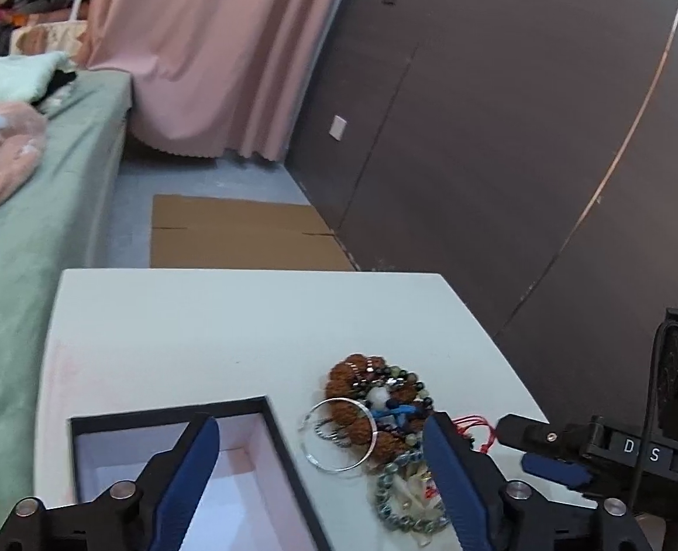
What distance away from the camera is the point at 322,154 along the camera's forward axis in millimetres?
1467

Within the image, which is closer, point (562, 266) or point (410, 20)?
point (562, 266)

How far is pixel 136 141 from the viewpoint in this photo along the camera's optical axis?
1.38 m

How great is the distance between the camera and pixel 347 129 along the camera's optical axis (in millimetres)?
1297

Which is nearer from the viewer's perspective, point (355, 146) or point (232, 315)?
point (232, 315)

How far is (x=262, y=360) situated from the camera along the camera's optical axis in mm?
260

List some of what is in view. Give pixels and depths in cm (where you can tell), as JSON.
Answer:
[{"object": "dark wall", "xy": [521, 150], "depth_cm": 69.4}, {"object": "white table", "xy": [229, 325], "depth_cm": 27.5}, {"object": "open black box", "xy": [199, 519]}, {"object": "silver bangle", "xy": [340, 437]}]

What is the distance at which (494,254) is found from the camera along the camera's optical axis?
2.505 ft

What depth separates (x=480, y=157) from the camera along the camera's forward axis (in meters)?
0.79

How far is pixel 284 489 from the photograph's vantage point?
0.490ft

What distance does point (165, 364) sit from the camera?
0.23 meters

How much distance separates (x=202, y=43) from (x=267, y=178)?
707 millimetres

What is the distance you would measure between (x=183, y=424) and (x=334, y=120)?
55.66 inches

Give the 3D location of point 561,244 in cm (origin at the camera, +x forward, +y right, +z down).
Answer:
(62.0, 44.2, -7.5)

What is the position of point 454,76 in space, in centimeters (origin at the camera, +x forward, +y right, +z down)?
(84.6, 31.8, -55.1)

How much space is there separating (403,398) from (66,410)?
0.24 meters

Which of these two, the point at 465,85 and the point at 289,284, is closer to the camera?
the point at 289,284

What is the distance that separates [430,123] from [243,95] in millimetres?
869
